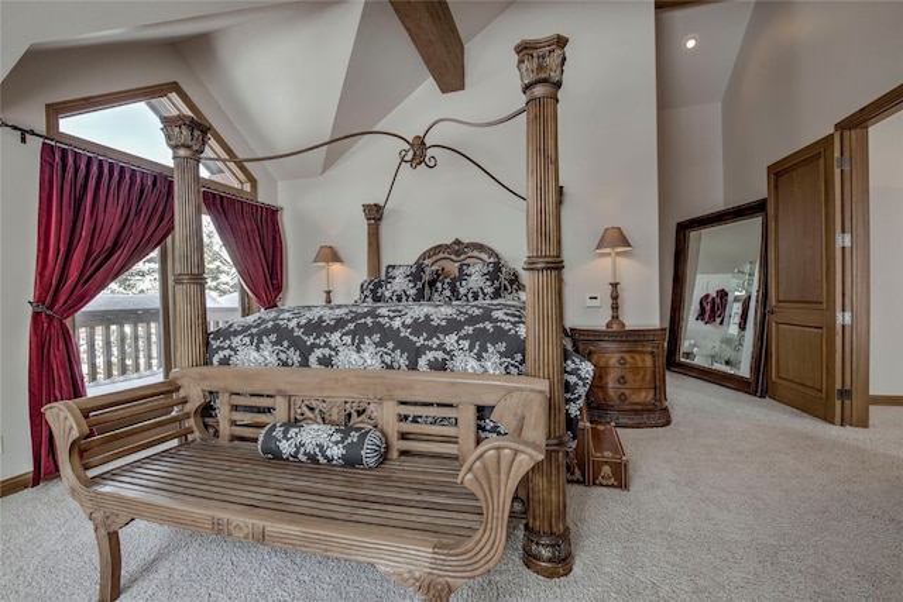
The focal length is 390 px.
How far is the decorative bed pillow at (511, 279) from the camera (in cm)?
355.3
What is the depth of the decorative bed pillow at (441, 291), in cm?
342.4
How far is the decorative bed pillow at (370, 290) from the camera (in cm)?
349.8
